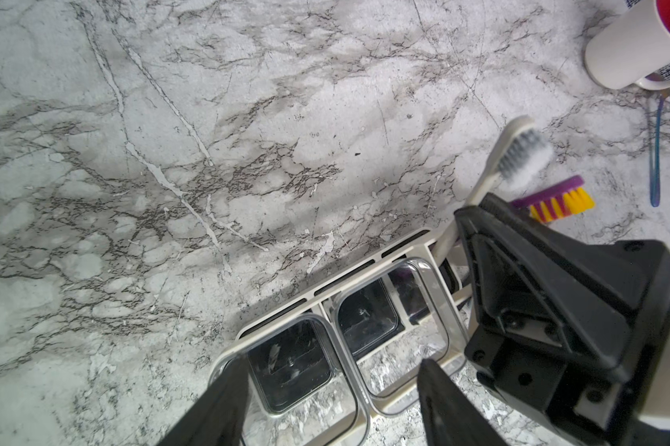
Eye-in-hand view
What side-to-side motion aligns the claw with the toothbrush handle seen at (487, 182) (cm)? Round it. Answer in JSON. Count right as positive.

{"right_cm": 8}

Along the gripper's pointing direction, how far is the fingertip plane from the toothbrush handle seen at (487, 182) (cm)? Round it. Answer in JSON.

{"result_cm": 6}

